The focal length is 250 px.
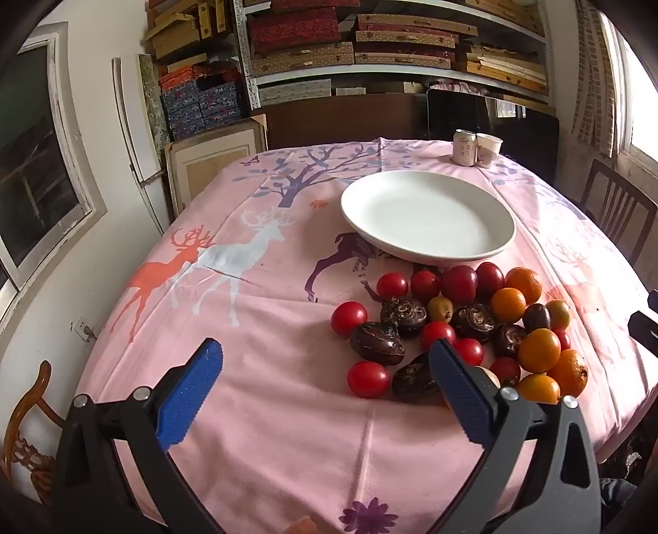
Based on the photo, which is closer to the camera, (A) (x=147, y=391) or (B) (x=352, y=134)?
(A) (x=147, y=391)

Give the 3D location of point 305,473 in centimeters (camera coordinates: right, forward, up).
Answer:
(-1.3, 12.4, -13.1)

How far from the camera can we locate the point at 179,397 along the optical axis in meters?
0.067

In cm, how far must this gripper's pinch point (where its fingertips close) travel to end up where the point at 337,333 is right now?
8.6

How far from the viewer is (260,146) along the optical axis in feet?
3.925

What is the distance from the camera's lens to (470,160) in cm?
52.8

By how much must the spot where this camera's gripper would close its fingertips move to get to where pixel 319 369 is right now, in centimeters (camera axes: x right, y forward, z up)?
(-0.5, 6.7, -4.7)

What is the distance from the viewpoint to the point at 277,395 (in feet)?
0.588

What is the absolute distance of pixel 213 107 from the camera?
1.166 metres

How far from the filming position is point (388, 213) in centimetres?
36.7

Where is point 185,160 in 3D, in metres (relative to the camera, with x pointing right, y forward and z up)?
(-0.821, 1.217, 0.644)

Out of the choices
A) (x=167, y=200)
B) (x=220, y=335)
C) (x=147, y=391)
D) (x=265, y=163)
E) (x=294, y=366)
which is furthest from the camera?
(x=167, y=200)

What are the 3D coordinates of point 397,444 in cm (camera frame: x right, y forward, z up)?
(4.8, 13.6, -11.6)

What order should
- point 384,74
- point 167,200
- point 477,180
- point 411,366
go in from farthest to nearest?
point 167,200 > point 384,74 > point 477,180 > point 411,366

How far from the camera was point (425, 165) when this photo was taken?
0.543m

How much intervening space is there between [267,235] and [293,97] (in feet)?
3.877

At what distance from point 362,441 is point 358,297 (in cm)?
14.6

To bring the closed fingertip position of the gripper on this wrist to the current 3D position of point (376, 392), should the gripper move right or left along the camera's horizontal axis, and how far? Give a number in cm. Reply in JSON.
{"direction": "right", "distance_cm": 3.6}

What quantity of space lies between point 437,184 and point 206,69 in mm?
1691

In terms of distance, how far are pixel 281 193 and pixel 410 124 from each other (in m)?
1.056

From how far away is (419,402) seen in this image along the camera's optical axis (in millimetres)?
159

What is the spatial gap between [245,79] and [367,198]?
1237mm

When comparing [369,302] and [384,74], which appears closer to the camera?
[369,302]

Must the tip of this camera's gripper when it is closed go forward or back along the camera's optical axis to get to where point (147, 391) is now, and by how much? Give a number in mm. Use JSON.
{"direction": "back", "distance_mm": 69}

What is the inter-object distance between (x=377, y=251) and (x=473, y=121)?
1.254 m

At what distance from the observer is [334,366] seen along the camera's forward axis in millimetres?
199

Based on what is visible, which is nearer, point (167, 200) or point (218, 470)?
point (218, 470)
